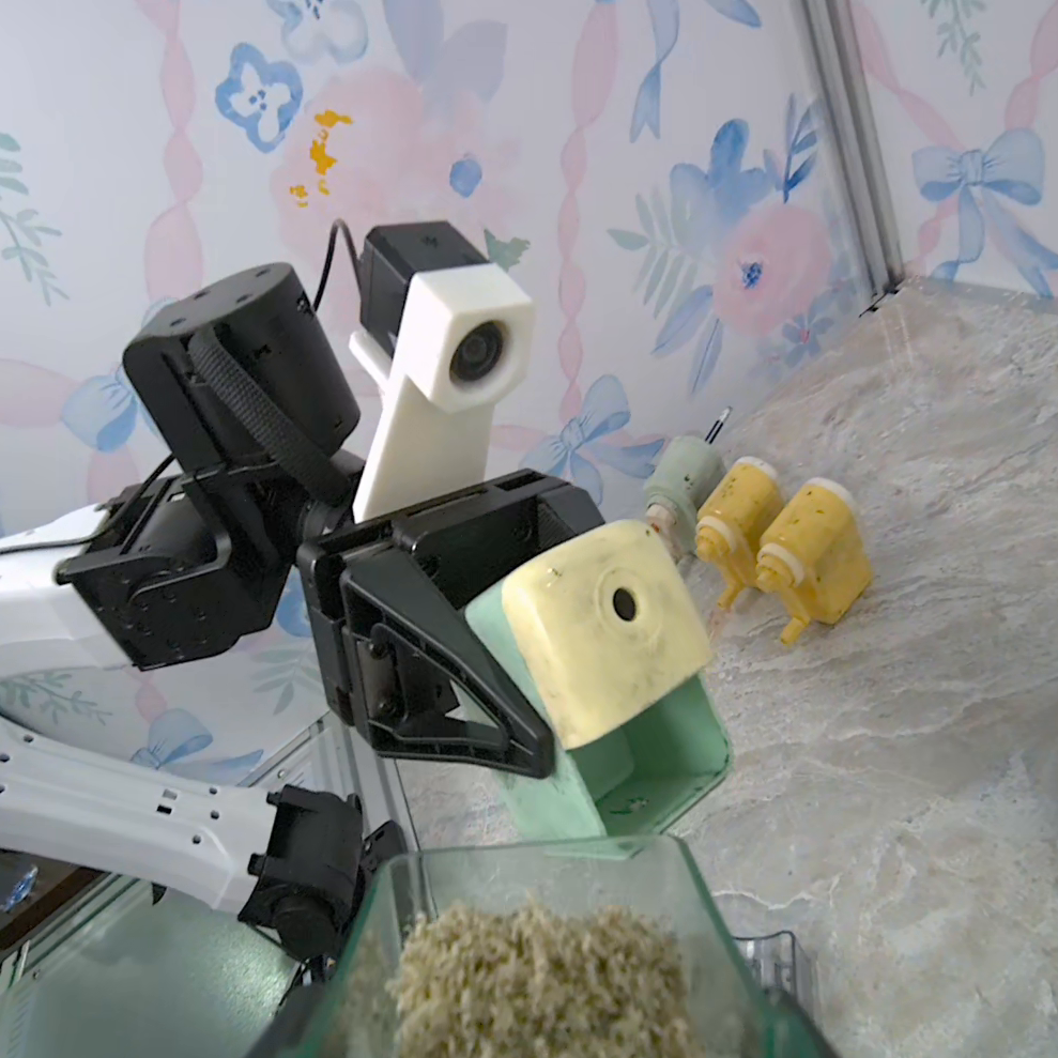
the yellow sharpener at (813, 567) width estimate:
8.2 cm.
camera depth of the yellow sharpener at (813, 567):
50.9 cm.
